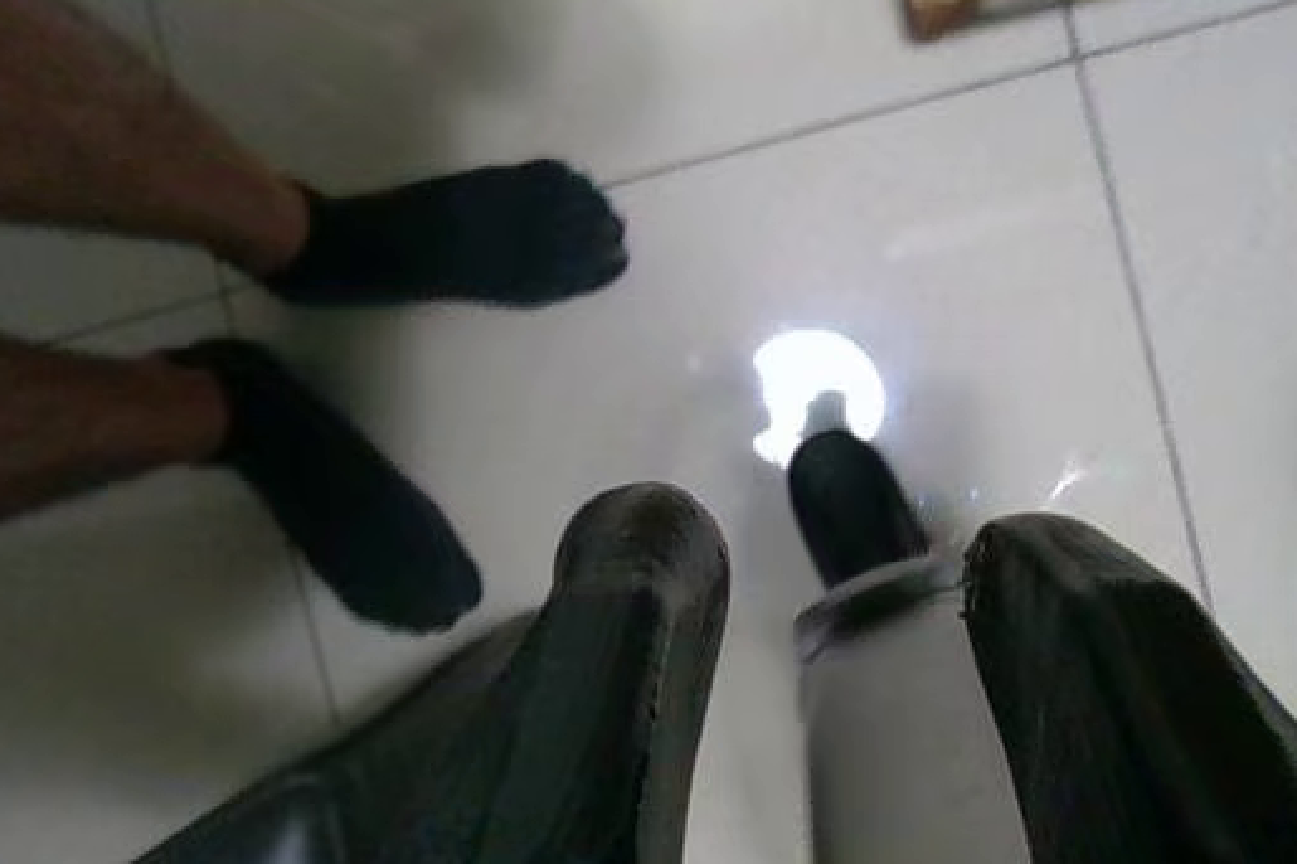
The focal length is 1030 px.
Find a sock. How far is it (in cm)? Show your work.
Location: (386, 517)
Edge pixels: (198, 345), (451, 622)
Apparent size = sqrt((451 - 198)^2 + (622 - 345)^2) = 375 px
Actual size ≈ 23.3 cm
Depth = focal length * actual size / apparent size = 1030 * 23.3 / 375 = 64.0 cm
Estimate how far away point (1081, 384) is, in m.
0.645
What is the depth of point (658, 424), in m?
0.669
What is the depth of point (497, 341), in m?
0.671
